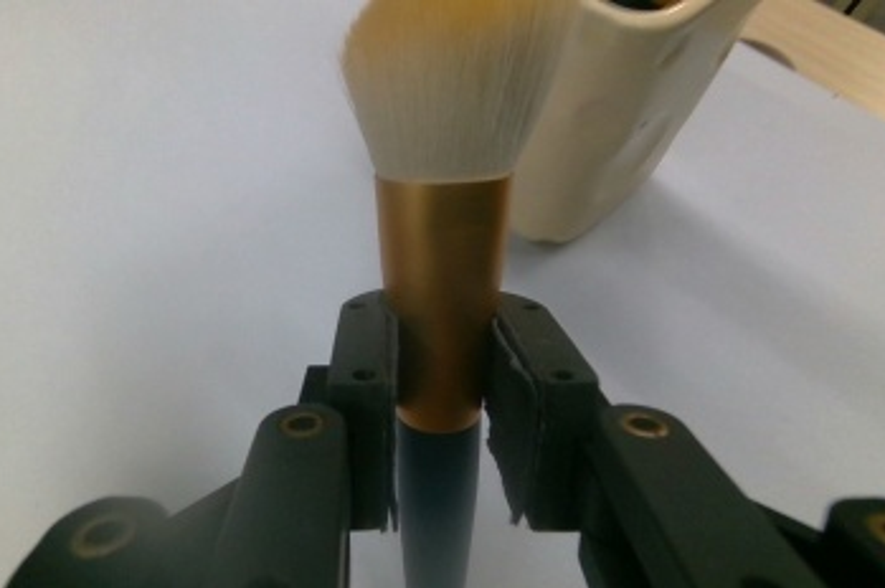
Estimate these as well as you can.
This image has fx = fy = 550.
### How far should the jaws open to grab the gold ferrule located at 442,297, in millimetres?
16 millimetres, roughly.

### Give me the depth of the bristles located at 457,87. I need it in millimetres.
69 millimetres, roughly.

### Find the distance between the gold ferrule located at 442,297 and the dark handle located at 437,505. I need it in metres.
The distance is about 0.041 metres.

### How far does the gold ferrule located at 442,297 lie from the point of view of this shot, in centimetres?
It's about 8.0 centimetres away.

